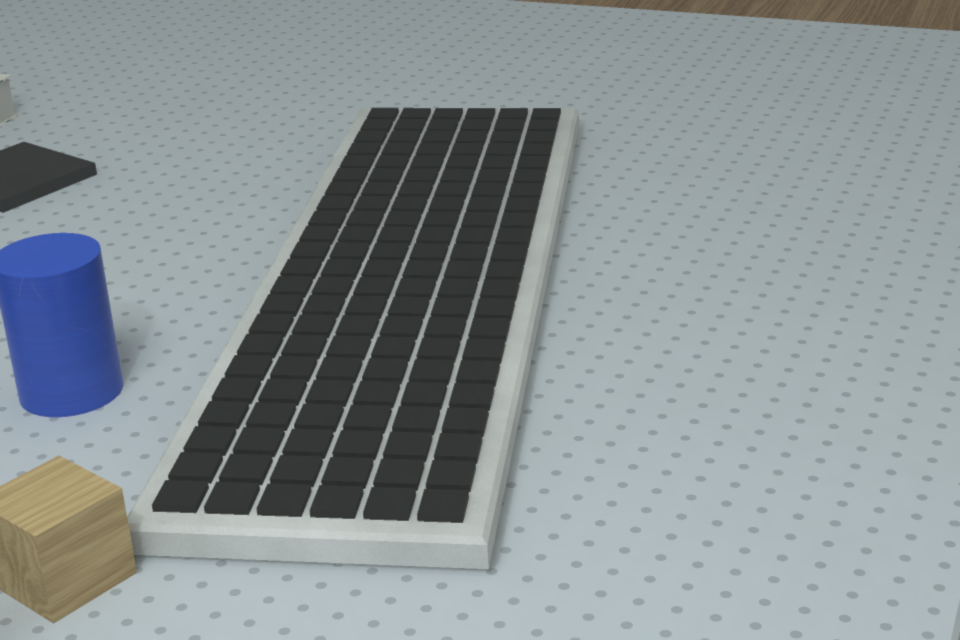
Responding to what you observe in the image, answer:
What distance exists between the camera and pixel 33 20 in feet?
3.872

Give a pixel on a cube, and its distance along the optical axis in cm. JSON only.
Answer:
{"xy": [62, 538], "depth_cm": 51.7}

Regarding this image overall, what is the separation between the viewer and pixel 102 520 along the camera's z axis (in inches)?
20.80

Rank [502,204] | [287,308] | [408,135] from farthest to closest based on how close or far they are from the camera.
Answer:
1. [408,135]
2. [502,204]
3. [287,308]

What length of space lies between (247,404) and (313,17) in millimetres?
597

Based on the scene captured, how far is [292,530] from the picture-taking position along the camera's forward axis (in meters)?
0.542

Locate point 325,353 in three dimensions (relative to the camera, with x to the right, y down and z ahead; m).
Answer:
(-0.065, 0.014, 0.656)

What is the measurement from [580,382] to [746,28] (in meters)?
0.507

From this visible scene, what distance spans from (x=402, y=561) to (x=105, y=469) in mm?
139

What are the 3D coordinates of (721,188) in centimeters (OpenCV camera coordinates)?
(12.8, -7.0, 83.2)

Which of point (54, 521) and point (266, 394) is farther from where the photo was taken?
point (266, 394)

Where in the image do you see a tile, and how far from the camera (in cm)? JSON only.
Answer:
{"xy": [37, 173], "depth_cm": 87.5}

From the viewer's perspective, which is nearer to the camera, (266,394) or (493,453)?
(493,453)

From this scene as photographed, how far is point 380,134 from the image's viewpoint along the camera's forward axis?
34.61 inches

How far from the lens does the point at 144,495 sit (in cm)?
56.6

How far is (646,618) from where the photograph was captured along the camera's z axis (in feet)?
1.682

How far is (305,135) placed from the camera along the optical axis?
3.058 feet

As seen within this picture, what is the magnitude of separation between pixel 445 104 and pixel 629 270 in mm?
265

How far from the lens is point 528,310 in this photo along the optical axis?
684mm
